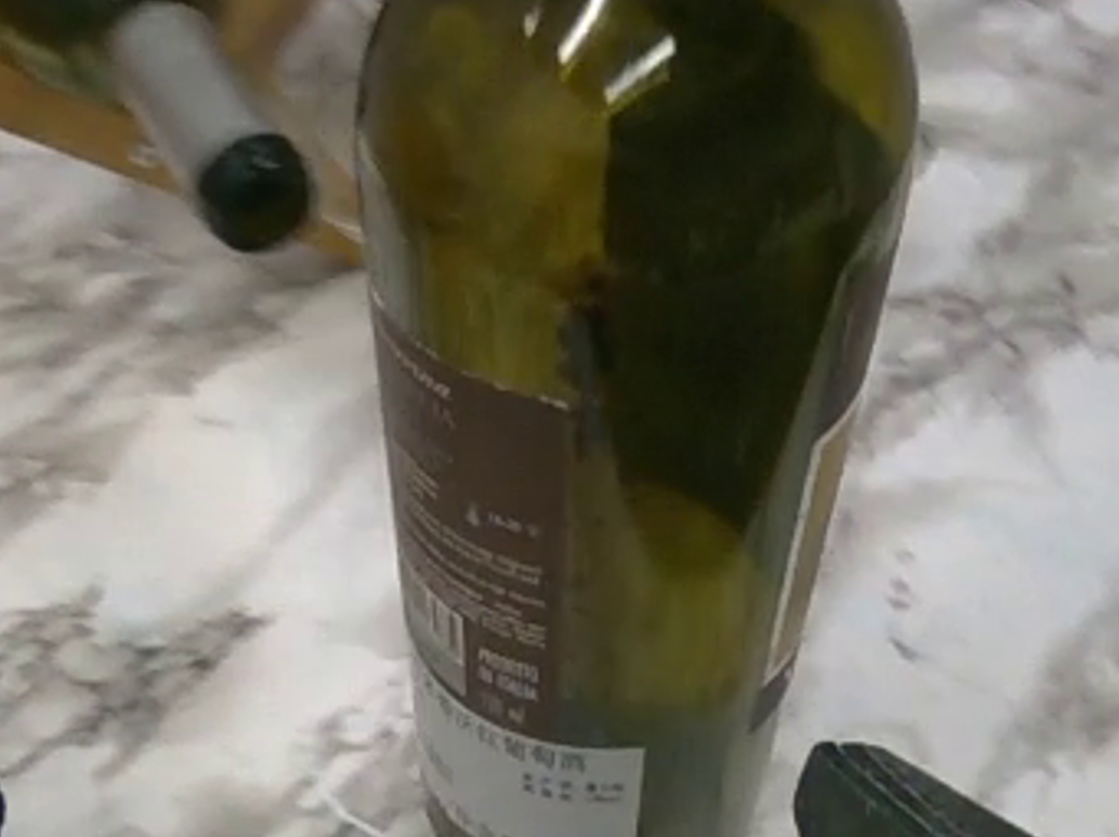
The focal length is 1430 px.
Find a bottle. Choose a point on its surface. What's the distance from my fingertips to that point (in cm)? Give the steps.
Where the fingertips would meet: at (396, 778), depth ≈ 14.9 cm
Bottle: at (641, 70), depth ≈ 16.1 cm
Forward = object depth - fingertip depth = 16.1 - 14.9 = 1.2 cm
Right of the fingertips ≈ 2.7 cm
Down from the fingertips ≈ -7.9 cm
Distance = sqrt(forward^2 + right^2 + down^2) = sqrt(1.2^2 + 2.7^2 + (-7.9)^2) = 8.4 cm
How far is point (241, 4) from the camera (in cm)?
42.8
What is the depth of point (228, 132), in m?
0.330
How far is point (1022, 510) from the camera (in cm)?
47.7
